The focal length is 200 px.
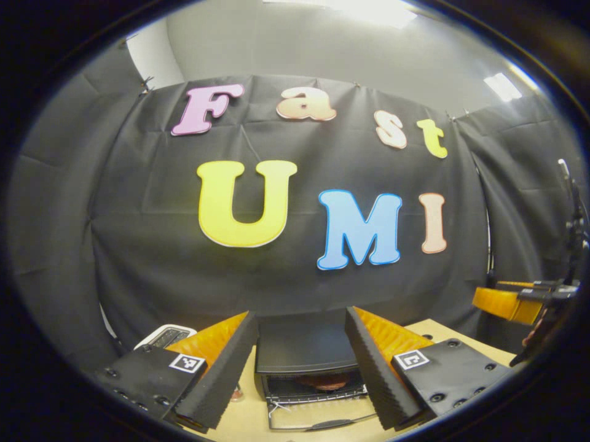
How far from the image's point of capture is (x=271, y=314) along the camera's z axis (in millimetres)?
595

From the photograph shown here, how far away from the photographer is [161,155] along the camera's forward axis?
59.5 cm

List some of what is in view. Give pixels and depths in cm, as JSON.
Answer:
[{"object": "electric oven", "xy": [305, 346], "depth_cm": 36.8}]

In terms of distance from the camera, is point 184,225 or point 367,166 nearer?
point 184,225

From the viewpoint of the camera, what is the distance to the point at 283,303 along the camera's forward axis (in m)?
0.607

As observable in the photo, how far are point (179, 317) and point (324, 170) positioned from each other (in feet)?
2.667

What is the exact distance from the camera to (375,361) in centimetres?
6.4

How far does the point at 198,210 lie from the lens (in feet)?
1.954

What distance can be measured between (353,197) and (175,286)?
730 millimetres

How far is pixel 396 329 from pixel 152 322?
0.856 meters

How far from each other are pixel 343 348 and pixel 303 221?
1.478 ft

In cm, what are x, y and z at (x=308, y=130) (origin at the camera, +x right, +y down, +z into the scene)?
(5.1, -40.1, 69.0)

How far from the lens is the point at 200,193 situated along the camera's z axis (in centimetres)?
60.4

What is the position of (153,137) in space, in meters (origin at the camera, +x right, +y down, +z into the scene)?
(-0.591, -0.400, 0.596)

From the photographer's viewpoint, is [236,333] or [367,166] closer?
[236,333]

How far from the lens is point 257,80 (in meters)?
0.691

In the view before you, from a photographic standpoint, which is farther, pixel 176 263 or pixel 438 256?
pixel 438 256

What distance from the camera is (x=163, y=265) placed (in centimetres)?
55.3
